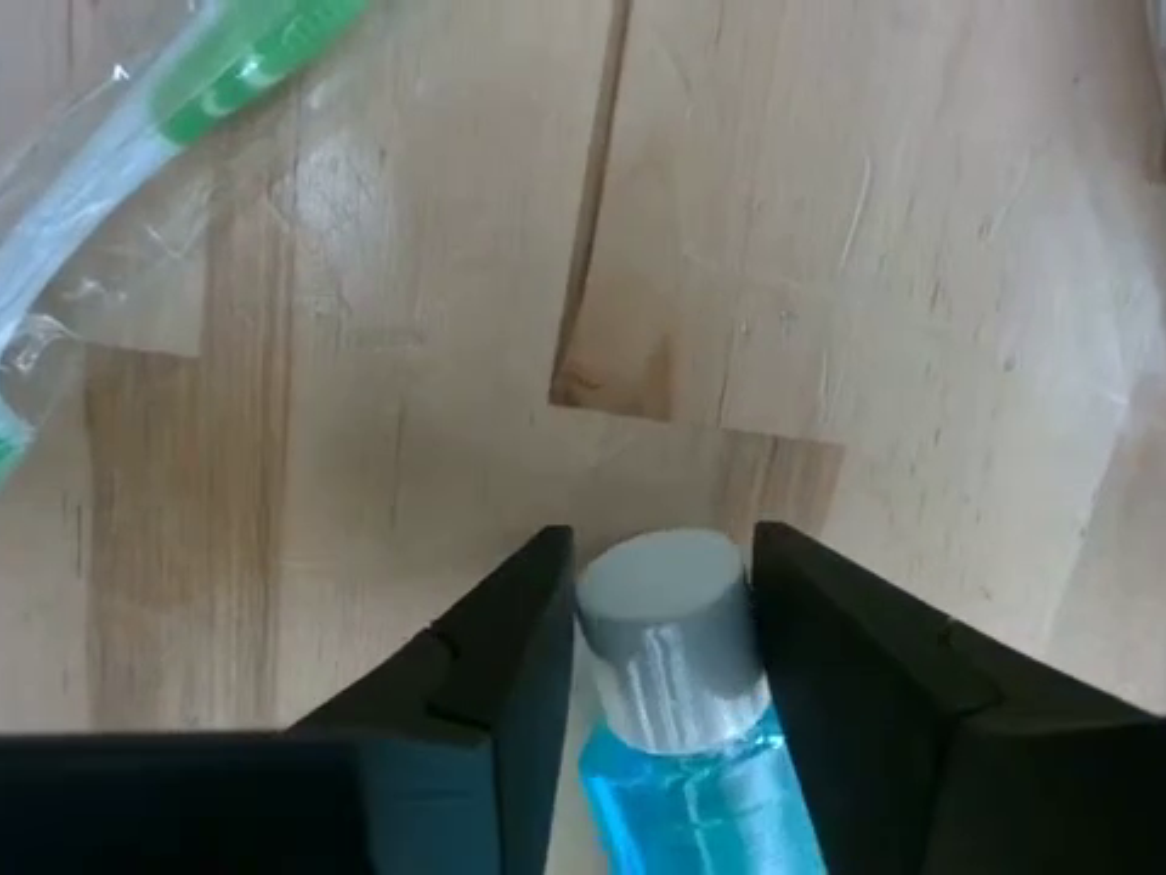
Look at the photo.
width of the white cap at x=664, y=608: 2.0 cm
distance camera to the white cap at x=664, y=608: 9.6 cm
